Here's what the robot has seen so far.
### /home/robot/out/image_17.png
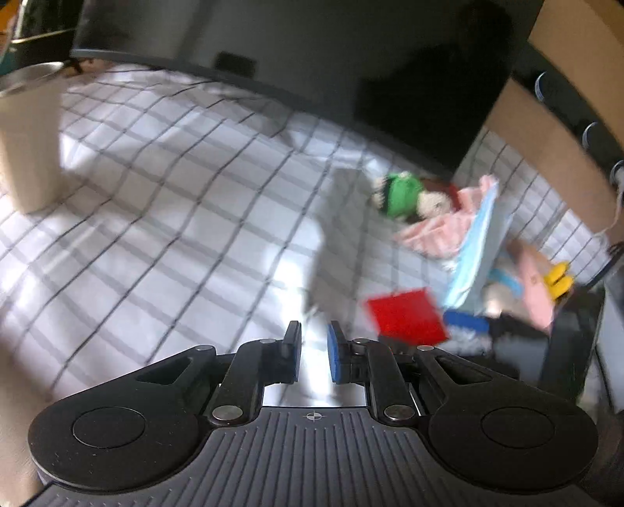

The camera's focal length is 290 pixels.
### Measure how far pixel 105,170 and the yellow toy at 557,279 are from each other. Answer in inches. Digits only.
27.5

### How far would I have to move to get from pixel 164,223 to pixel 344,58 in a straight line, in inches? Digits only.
11.1

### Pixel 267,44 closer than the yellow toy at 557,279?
Yep

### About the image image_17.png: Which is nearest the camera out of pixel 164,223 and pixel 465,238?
pixel 164,223

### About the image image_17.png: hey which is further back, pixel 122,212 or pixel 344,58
pixel 344,58

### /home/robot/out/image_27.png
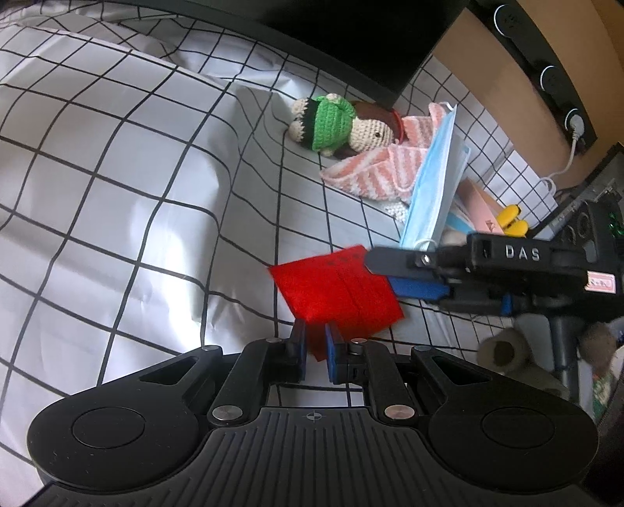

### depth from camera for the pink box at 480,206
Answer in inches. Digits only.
14.9

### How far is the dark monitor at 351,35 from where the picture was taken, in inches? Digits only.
8.6

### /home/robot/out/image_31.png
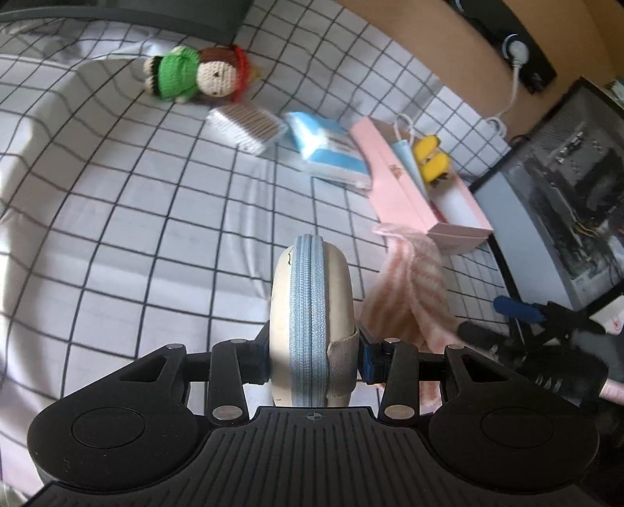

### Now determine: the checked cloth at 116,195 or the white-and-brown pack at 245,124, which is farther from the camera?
white-and-brown pack

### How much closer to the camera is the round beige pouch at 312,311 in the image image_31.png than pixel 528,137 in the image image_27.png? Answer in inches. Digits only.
12.4

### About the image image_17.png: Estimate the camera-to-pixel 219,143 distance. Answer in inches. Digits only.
10.9

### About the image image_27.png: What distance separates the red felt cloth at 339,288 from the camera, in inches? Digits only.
7.4

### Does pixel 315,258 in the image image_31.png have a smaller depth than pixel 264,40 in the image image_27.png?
Yep

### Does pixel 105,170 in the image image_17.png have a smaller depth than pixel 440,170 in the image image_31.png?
Yep

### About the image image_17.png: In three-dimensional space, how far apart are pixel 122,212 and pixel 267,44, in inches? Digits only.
10.6

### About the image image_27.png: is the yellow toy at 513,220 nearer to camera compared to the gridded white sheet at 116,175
Nope

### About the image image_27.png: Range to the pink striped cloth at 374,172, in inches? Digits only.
10.9

